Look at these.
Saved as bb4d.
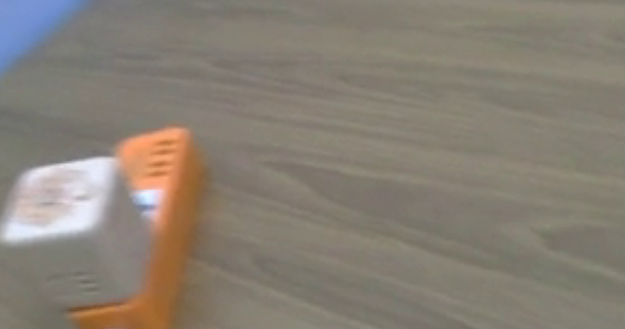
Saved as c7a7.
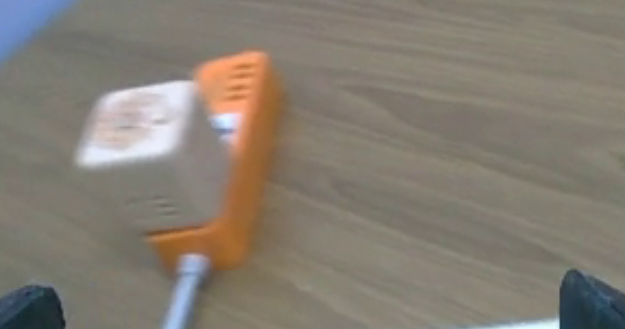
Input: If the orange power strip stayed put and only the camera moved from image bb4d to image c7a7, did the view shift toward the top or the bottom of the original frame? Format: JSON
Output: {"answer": "the bottom"}
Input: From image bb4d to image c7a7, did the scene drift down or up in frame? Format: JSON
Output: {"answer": "up"}
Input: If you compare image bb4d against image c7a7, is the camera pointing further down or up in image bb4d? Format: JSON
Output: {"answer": "up"}
